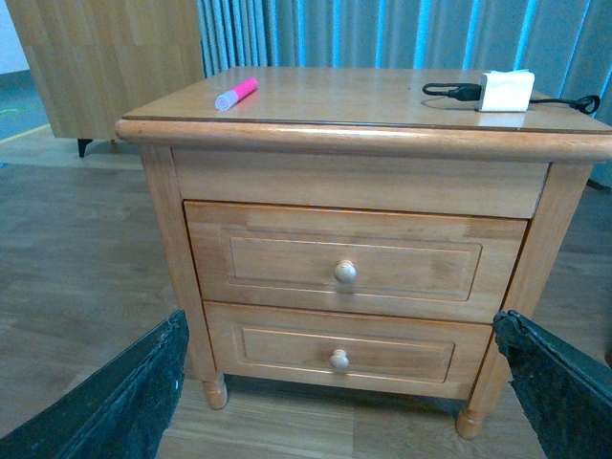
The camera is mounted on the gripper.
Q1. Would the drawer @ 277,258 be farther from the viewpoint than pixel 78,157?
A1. No.

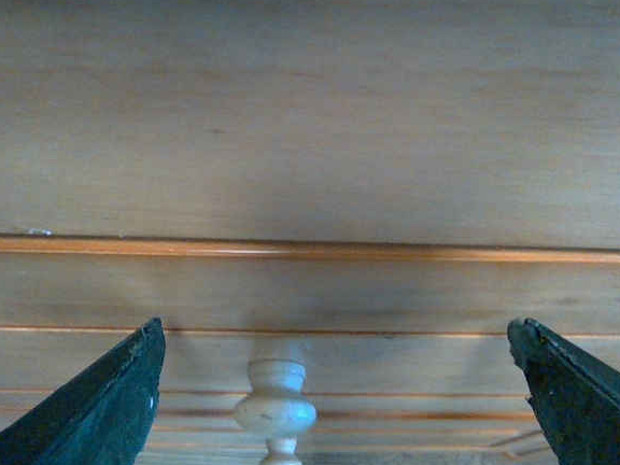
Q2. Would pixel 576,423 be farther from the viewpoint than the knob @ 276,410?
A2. No.

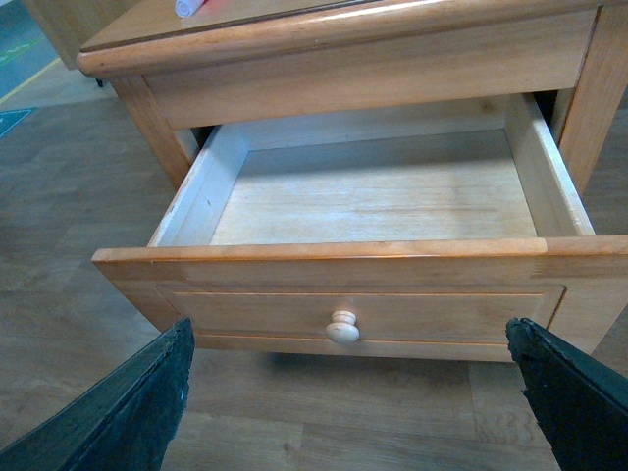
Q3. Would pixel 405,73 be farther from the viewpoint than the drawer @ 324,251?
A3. Yes.

